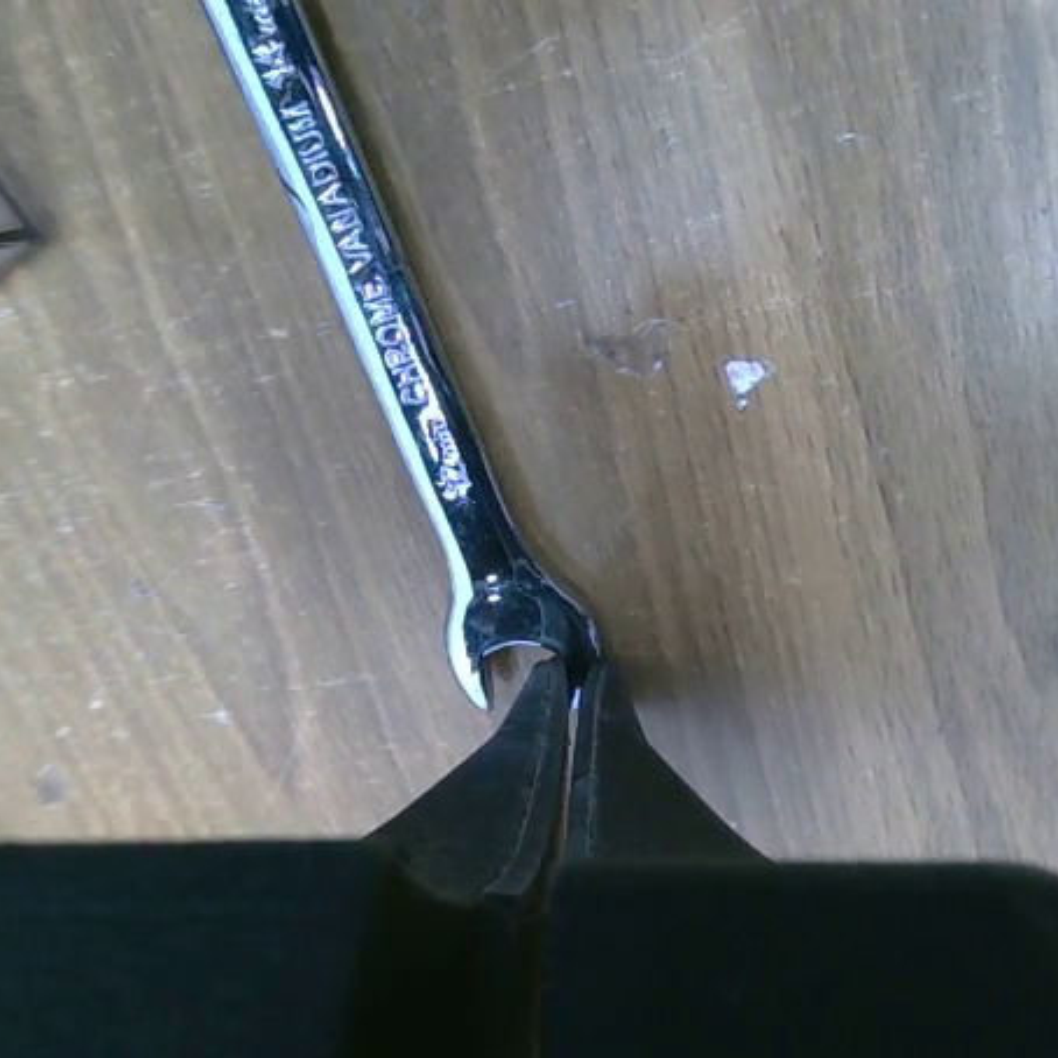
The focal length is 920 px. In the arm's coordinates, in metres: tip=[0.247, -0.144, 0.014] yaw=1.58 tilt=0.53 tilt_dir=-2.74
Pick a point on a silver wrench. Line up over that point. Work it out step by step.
Silver wrench: at (509, 604)
Going straight down, the gripper lands at: (587, 675)
Offset right in the picture ≈ -0.011 m
Offset up in the picture ≈ 0.014 m
Picture right, in the arm's axes = (cos(yaw), sin(yaw)) = (cos(1.58), sin(1.58)) = (-0.009, 1.000)
Picture up, in the arm's axes = (-sin(yaw), cos(yaw)) = (-1.000, -0.009)
Move = offset right × picture right + offset up × picture up = -0.011 × (-0.009, 1.000) + 0.014 × (-1.000, -0.009) = (-0.014, -0.011) m
Goal = tip + move = (0.247, -0.144) + (-0.014, -0.011) = (0.233, -0.155) m
Distance to move = √((-0.014)² + (-0.011)²) = 0.018 m
Already lined up (within 0.02 m)? 0.018 < 0.02, so yes
